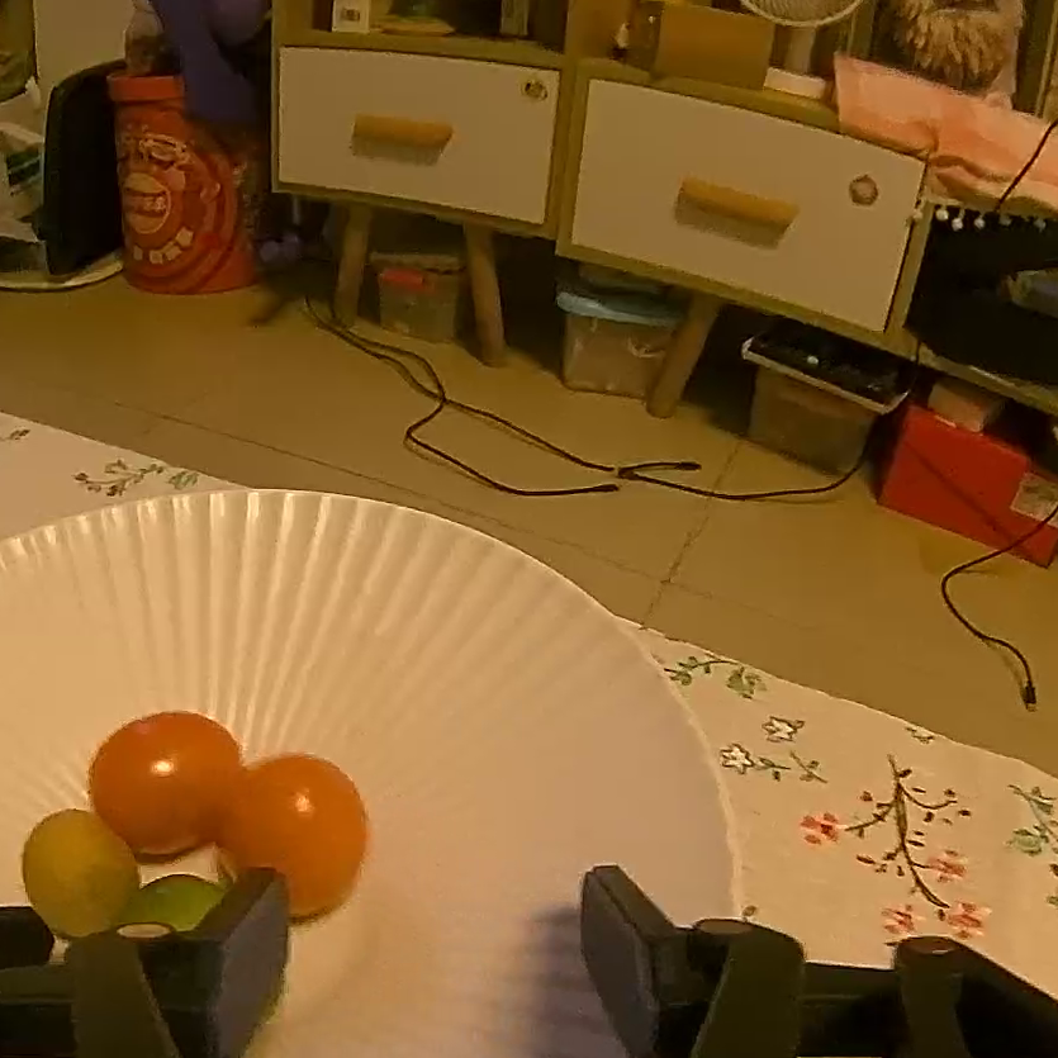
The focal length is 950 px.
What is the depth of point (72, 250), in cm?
127.8
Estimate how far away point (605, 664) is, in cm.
20.9
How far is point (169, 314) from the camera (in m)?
1.250
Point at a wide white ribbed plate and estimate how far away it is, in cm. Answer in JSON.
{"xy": [501, 719], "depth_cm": 21.4}
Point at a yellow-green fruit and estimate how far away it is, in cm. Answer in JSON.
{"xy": [77, 868], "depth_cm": 17.7}
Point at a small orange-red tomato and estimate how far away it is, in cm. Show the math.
Location: (162, 777)
Endpoints: (133, 849), (188, 712)
Size in pixels = √((188 − 133)² + (849 − 712)²) = 148 px
Physical size ≈ 3.2 cm
Distance = focal length × physical size ÷ size in pixels = 950 × 3.2 ÷ 148 = 20.5 cm
